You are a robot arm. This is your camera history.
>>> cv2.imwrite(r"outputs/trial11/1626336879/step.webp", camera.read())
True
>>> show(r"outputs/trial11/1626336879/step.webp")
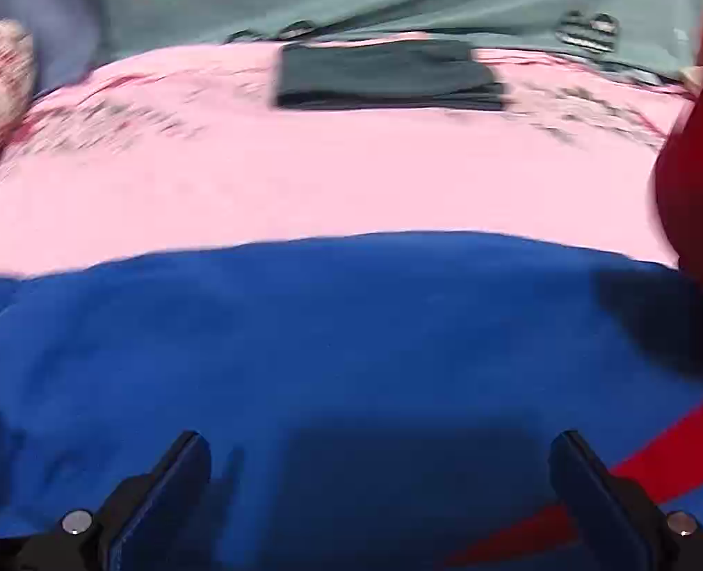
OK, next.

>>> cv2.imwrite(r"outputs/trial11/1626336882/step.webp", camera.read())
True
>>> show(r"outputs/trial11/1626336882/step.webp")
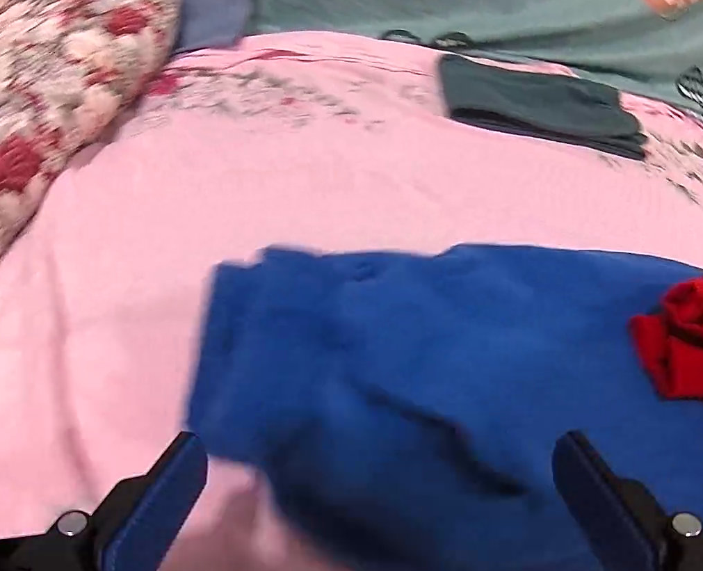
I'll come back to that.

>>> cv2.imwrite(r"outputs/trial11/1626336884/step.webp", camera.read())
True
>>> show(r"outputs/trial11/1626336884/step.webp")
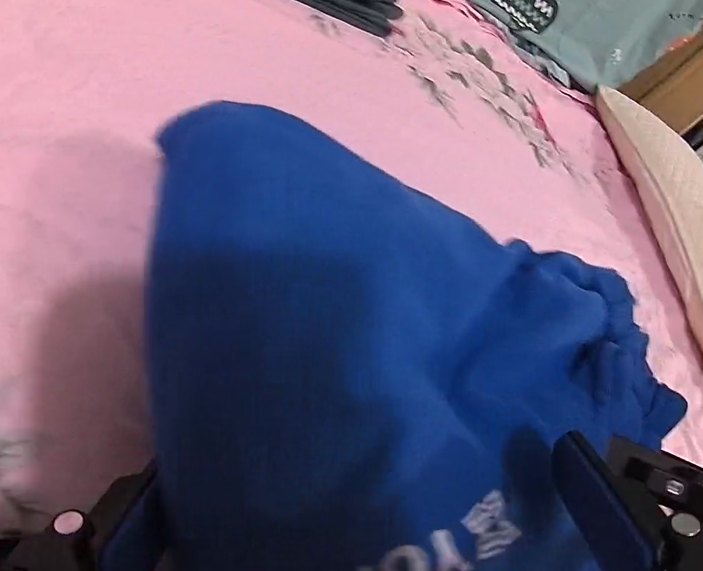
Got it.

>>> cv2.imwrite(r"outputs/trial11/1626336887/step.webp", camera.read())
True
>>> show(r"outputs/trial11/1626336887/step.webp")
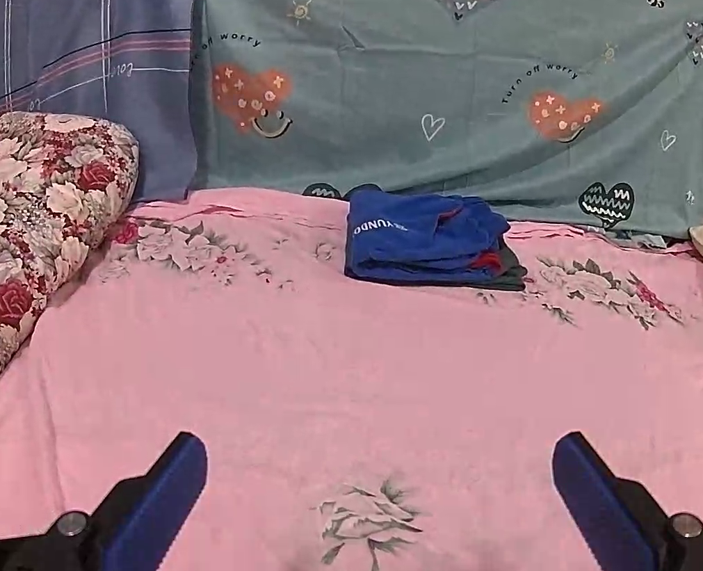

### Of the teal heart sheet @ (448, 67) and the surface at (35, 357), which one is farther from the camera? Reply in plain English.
Measured from the camera, the farther of the surface at (35, 357) and the teal heart sheet @ (448, 67) is the teal heart sheet @ (448, 67).

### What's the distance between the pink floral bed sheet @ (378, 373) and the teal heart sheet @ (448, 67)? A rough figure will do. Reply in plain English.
Taking depth into account, the pink floral bed sheet @ (378, 373) and the teal heart sheet @ (448, 67) are 57 centimeters apart.

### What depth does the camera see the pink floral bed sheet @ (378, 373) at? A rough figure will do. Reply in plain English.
Along the camera's viewing axis, the pink floral bed sheet @ (378, 373) is 44 centimeters out.

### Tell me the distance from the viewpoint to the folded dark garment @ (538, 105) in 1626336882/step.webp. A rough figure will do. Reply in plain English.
From the lens, the folded dark garment @ (538, 105) in 1626336882/step.webp is about 45 centimeters away.

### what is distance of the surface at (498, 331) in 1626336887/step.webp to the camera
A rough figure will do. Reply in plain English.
The surface at (498, 331) in 1626336887/step.webp has a depth from the camera of 52 centimeters.

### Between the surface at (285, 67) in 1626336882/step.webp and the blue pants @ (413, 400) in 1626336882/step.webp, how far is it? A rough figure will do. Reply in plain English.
distance from the blue pants @ (413, 400) in 1626336882/step.webp to the surface at (285, 67) in 1626336882/step.webp is roughly 53 centimeters

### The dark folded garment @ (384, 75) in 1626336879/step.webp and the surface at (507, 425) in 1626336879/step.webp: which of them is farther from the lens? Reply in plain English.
Between the dark folded garment @ (384, 75) in 1626336879/step.webp and the surface at (507, 425) in 1626336879/step.webp, the greater distance from the camera belongs to the dark folded garment @ (384, 75) in 1626336879/step.webp.

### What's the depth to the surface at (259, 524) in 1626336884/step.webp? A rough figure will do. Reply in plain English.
The surface at (259, 524) in 1626336884/step.webp lies at roughly 8 centimeters from the camera.

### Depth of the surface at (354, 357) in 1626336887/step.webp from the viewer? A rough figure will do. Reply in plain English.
The depth of the surface at (354, 357) in 1626336887/step.webp is 46 centimeters.

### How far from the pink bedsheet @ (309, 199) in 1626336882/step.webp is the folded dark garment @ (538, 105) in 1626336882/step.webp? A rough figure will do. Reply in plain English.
The pink bedsheet @ (309, 199) in 1626336882/step.webp lies at a distance from the folded dark garment @ (538, 105) in 1626336882/step.webp of about 33 centimeters.

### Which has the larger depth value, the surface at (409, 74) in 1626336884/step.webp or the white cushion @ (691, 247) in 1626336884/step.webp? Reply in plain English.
Given the surface at (409, 74) in 1626336884/step.webp and the white cushion @ (691, 247) in 1626336884/step.webp, the farther one from the lens is the white cushion @ (691, 247) in 1626336884/step.webp.

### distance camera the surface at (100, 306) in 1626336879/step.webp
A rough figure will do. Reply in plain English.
Measured from the camera, the surface at (100, 306) in 1626336879/step.webp is 16 centimeters away.

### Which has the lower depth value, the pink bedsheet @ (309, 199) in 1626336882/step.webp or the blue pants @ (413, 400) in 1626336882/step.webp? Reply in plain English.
When the pink bedsheet @ (309, 199) in 1626336882/step.webp and the blue pants @ (413, 400) in 1626336882/step.webp are compared by distance to the camera, the closer is the blue pants.

